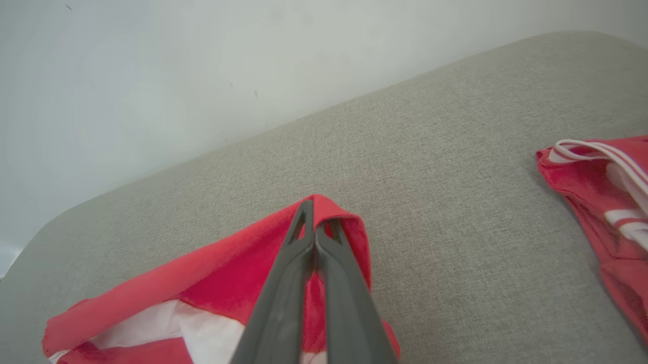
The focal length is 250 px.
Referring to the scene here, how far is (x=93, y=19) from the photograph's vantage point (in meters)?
0.369

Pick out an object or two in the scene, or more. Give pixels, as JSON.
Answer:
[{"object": "red shorts", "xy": [202, 273]}]

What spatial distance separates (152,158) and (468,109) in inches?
25.31

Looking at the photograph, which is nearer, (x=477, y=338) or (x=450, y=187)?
(x=477, y=338)

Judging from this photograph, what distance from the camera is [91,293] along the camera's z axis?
0.920 ft

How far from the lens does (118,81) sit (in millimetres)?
445

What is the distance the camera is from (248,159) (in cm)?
34.2

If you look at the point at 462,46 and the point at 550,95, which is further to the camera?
the point at 462,46

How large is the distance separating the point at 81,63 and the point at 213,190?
0.378m

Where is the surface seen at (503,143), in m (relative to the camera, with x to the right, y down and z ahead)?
(0.156, -0.051, 0.214)

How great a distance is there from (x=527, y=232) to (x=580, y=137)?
0.107 m

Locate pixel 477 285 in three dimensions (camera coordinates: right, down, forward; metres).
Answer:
(0.098, 0.055, 0.159)

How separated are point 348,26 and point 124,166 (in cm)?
59.1

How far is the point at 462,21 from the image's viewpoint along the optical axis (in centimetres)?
40.5

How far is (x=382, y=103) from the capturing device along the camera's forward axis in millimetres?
316

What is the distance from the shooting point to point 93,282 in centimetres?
29.0

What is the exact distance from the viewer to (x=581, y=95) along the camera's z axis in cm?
22.4

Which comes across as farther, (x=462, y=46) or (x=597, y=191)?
(x=462, y=46)
